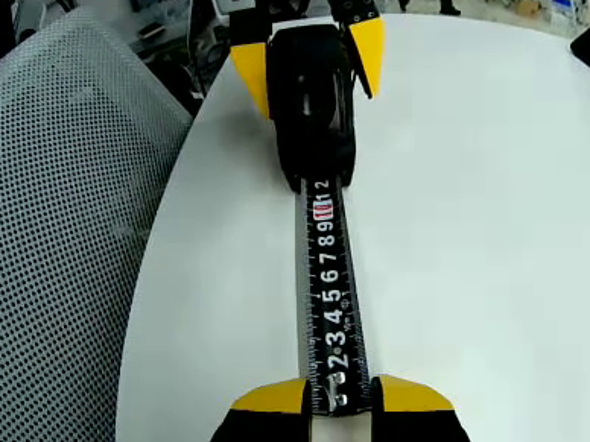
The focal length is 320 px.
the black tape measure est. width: 2.2 cm
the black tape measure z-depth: 11.5 cm
